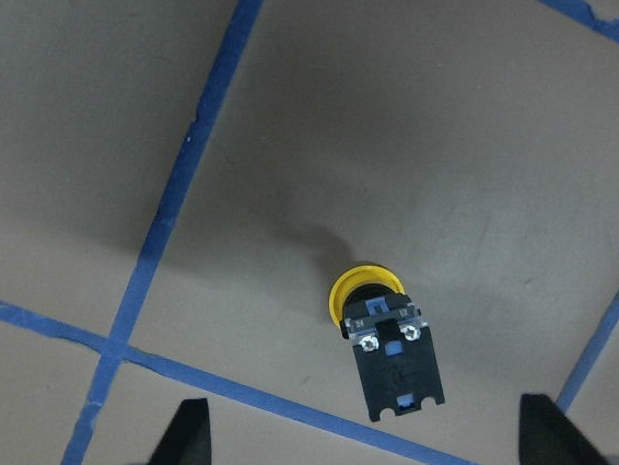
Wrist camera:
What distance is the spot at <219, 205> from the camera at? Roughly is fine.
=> 24 centimetres
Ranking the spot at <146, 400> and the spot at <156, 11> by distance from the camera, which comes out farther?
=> the spot at <146, 400>
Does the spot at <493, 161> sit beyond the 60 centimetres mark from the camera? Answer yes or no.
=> no
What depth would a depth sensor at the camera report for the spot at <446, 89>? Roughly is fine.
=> 24 centimetres
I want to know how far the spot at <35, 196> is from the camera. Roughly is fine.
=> 24 centimetres
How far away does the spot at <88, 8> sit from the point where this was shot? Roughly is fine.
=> 22 centimetres
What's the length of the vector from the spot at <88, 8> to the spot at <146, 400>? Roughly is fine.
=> 19 centimetres
